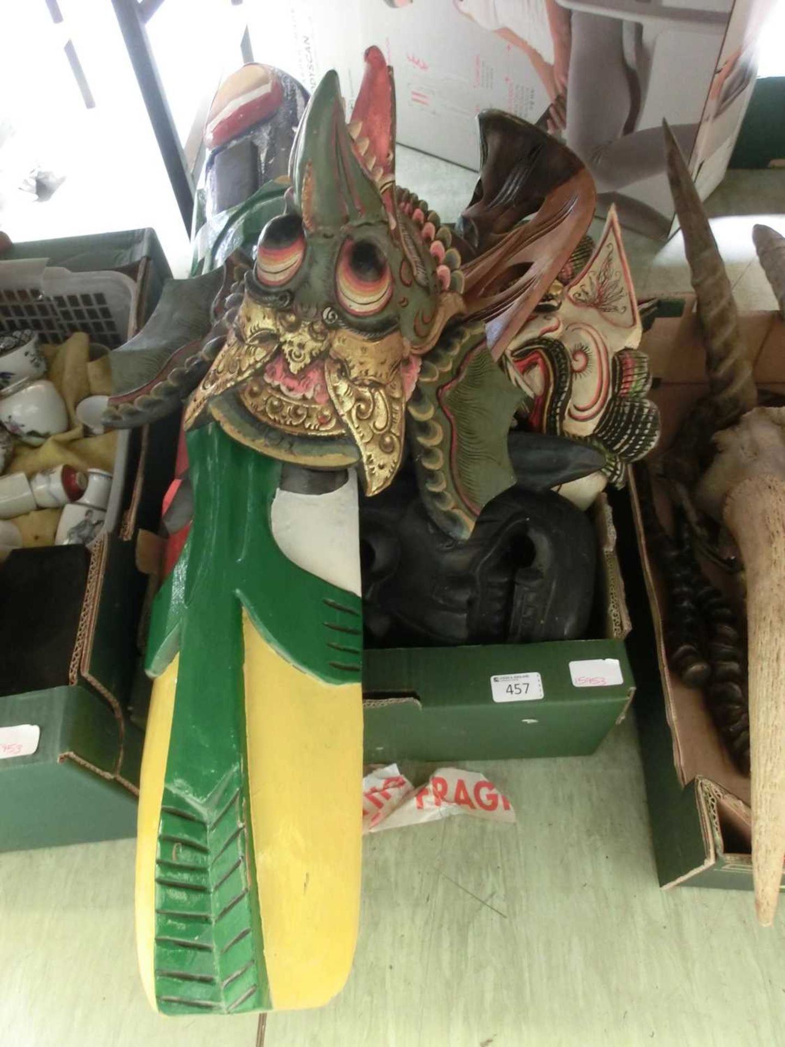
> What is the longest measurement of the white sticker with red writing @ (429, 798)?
16.4 centimeters.
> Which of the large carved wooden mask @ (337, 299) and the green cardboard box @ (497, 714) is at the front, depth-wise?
The large carved wooden mask.
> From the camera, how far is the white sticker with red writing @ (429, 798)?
129.0 centimeters.
